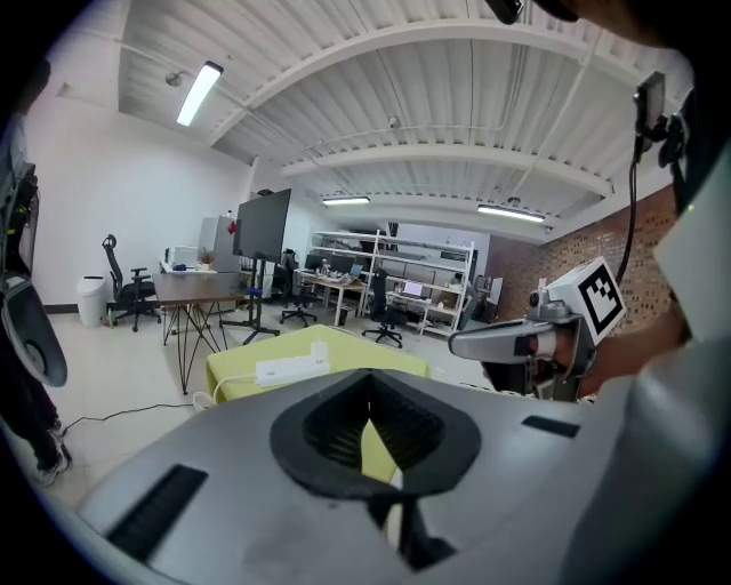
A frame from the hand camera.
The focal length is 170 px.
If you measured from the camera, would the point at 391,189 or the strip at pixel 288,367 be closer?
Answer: strip at pixel 288,367
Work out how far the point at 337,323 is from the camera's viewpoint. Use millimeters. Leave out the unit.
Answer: 2865
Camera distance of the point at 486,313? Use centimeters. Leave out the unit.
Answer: 560.8
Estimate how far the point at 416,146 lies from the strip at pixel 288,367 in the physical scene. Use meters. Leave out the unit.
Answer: 2.667
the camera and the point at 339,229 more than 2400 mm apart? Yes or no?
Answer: Yes
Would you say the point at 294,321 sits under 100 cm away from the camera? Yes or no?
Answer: No
